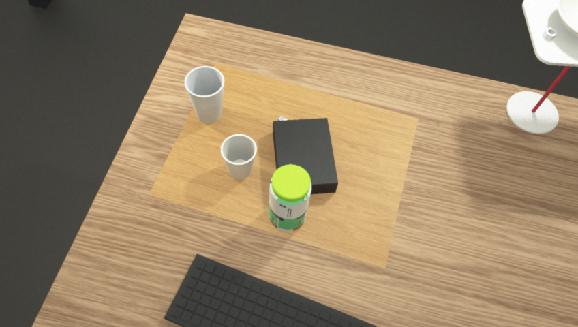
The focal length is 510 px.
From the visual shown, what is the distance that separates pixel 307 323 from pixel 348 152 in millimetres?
381

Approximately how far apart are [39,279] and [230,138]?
1.023 metres

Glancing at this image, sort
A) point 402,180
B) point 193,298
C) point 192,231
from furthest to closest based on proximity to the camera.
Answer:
point 402,180 → point 192,231 → point 193,298

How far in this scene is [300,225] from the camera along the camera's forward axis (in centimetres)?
101.1

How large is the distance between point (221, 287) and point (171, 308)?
9.5 cm

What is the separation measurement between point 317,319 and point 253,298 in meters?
0.122

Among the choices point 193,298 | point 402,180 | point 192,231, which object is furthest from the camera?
point 402,180

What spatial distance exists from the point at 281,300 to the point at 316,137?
13.53 inches

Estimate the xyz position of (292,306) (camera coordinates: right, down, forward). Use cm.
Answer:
(0.6, 25.9, 92.6)

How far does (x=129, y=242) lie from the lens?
3.240 feet

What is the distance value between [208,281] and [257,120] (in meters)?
0.383

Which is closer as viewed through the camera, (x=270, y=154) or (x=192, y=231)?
(x=192, y=231)

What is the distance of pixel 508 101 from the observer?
1.198 meters

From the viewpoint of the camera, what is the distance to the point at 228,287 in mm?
939

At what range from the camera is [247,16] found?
228.1 centimetres

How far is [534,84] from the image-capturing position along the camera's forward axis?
7.105 feet

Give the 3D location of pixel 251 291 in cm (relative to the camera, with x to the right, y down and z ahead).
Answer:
(-6.9, 23.4, 93.5)

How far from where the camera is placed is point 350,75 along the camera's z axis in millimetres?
1223

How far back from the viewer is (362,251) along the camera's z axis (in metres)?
1.002

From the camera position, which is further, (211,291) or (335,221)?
(335,221)

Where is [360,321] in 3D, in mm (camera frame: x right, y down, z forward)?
(130, 284, 920)

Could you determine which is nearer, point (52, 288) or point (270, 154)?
point (52, 288)

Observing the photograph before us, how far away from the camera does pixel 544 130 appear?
3.808 feet
